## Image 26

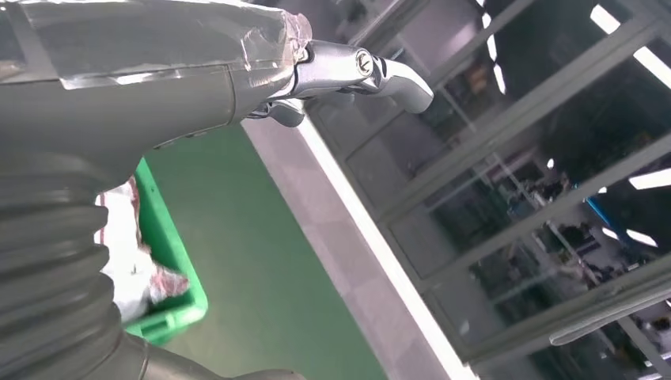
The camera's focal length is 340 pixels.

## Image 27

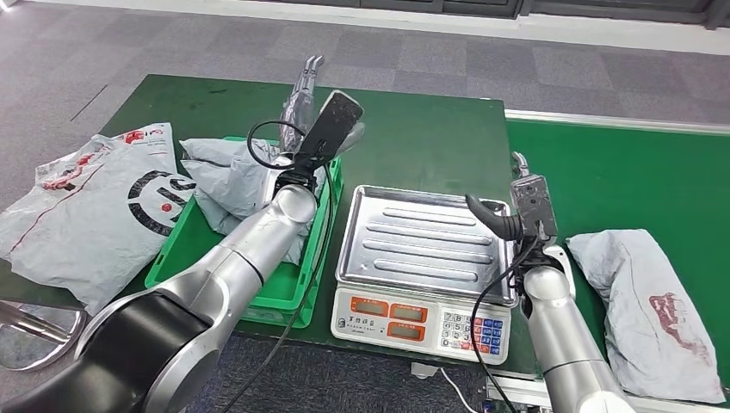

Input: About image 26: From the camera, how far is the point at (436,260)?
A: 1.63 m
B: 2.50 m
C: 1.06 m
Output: B
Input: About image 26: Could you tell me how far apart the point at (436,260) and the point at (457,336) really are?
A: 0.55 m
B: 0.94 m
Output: A
